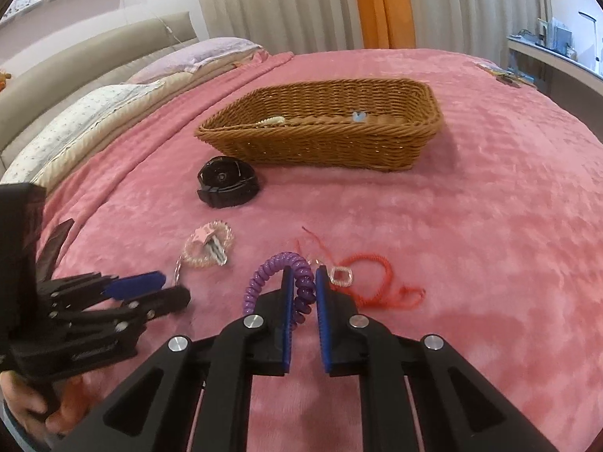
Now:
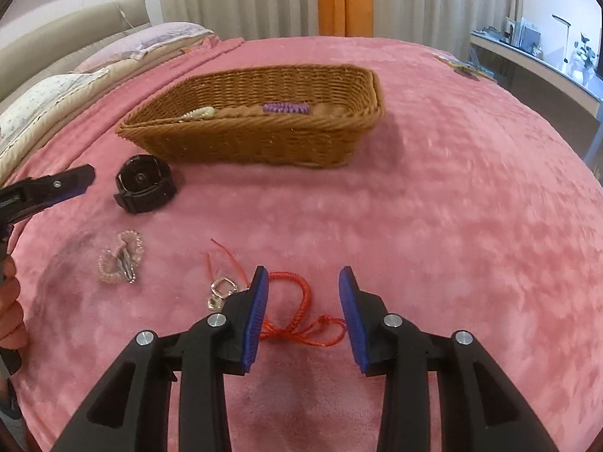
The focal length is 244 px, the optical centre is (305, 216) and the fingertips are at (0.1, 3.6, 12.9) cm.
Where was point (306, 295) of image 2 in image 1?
[388, 271]
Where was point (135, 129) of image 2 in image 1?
[217, 132]
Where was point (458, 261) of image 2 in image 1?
[509, 247]
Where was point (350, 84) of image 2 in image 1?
[407, 97]
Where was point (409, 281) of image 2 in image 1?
[469, 261]
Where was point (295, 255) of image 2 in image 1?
[376, 241]
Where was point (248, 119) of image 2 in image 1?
[331, 126]
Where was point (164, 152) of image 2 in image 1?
[244, 155]
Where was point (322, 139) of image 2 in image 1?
[394, 144]
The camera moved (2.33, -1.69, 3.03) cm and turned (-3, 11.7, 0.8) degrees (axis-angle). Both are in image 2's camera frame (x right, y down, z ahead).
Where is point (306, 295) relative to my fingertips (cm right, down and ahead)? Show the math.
Match in image 1: (388, 271)
Lens distortion: small
Without the rotation = (388, 271) rotated by (3, -11.7, -0.8) degrees = (335, 255)
Shift in y = 255 - 295 = -40 px
Pixels from centre = 255 - 216 = 39 px
Depth = (focal length * move down - pixels from centre * move ahead) / shift = (244 * (-1.69) - 39 * 3.03) / (-40) = (-412.36 - 118.17) / (-40) = -530.53 / (-40) = 13.3 cm
Right of the camera = (x - centre x) * depth / focal length = (306 - 305) * 13.3 / 244 = 0.1 cm
Down from the camera = (y - centre y) * depth / focal length = (295 - 216) * 13.3 / 244 = 4.3 cm
Offset = (right, down, depth) - fingertips = (0.1, 4.3, 13.3) - (0.1, 3.6, 12.9) = (0.0, 0.7, 0.4) cm
Between the fingers? yes
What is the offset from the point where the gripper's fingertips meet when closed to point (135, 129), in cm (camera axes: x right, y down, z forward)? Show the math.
Match in image 1: (217, 132)
Lens distortion: too large to triangulate
Estimated depth: about 18.8 cm
Right of the camera: about -16.9 cm
Down from the camera: about -8.7 cm
Offset = (right, down, depth) - fingertips = (-16.9, -8.7, 18.8) - (0.1, 3.6, 12.9) = (-17.0, -12.3, 5.9) cm
Between the fingers? no
